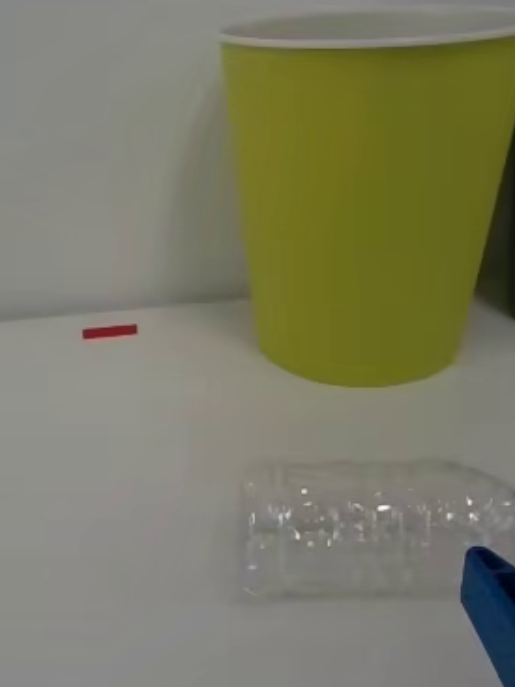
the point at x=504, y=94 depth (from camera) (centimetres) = 44.2
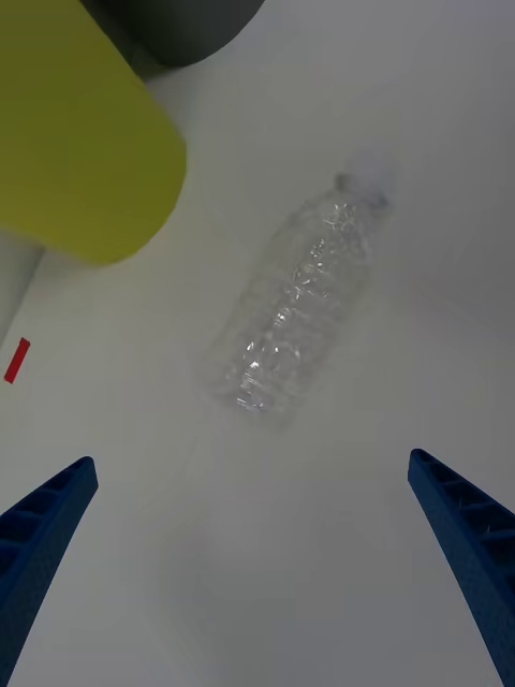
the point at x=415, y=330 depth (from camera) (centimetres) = 23.5
